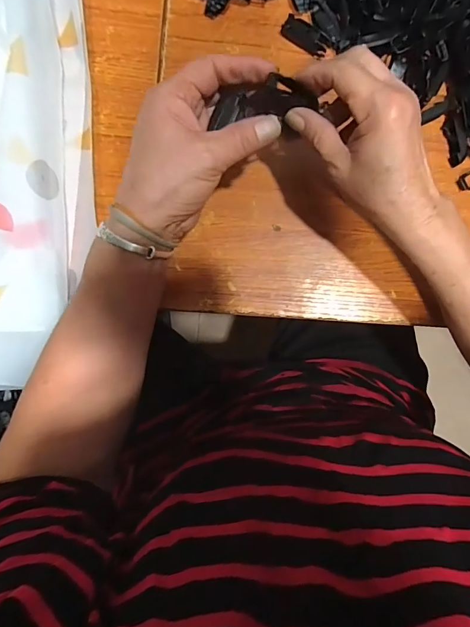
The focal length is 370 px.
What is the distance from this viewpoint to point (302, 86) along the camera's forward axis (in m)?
0.248

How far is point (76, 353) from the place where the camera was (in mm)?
286

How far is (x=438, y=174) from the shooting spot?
344 millimetres

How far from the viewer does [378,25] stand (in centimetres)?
31.0

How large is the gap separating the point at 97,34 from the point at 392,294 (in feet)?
1.233

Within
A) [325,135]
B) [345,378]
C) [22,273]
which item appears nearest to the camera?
[325,135]

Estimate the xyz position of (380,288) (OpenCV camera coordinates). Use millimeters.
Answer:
(149, -28, 352)

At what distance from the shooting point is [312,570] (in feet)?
0.681

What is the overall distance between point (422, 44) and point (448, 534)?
1.336 feet

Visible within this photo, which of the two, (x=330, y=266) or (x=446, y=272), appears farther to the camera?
(x=330, y=266)

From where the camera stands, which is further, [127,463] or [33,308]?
[127,463]

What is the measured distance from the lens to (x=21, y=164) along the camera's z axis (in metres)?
0.324

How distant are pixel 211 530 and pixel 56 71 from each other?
1.293ft

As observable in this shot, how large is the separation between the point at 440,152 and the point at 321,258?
0.167 m

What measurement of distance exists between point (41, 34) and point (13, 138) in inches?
4.07

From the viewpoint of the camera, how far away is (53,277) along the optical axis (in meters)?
0.344

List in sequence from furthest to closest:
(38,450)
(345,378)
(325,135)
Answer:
(345,378) > (38,450) > (325,135)

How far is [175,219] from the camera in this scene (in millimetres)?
257

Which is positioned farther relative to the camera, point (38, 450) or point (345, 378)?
point (345, 378)

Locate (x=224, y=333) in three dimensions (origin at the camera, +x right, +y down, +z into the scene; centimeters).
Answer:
(-1.2, 4.0, 95.3)

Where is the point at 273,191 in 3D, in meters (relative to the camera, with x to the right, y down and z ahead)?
(0.042, -0.122, 0.355)

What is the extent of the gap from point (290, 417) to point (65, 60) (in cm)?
39.5

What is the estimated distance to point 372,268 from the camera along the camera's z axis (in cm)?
35.1
